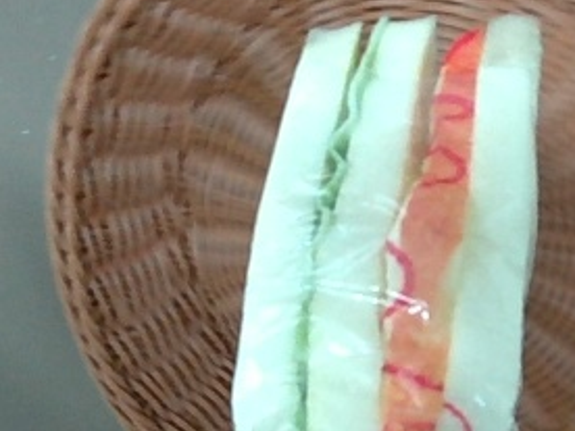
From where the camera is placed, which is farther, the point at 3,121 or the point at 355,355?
the point at 3,121

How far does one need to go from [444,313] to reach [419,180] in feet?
0.084

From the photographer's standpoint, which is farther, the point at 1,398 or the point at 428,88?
the point at 1,398

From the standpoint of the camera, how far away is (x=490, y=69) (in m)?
0.155

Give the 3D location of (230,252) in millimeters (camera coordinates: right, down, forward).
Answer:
(-24, 17, 371)

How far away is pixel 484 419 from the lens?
0.120m

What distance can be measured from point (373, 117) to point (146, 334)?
24.0cm

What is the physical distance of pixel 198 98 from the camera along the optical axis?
361mm

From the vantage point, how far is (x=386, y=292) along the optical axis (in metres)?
0.129

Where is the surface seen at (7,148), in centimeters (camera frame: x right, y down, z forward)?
(-13.2, -3.2, 41.8)

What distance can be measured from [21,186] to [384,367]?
13.00 inches

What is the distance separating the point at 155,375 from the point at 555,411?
0.175 m

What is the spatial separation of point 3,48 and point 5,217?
81mm

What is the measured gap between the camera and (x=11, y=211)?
42.5 centimetres

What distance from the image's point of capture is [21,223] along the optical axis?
42.4 cm

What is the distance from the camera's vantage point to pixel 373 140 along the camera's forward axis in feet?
0.482

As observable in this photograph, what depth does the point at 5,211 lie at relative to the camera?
42.6 centimetres

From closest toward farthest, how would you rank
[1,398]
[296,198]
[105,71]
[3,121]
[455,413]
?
[455,413], [296,198], [105,71], [3,121], [1,398]

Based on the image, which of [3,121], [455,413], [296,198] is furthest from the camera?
[3,121]

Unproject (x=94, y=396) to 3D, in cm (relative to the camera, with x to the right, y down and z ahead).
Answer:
(-9.6, 9.3, 43.2)

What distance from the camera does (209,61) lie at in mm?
353

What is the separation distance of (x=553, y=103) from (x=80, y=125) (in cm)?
18.6

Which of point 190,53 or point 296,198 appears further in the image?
point 190,53
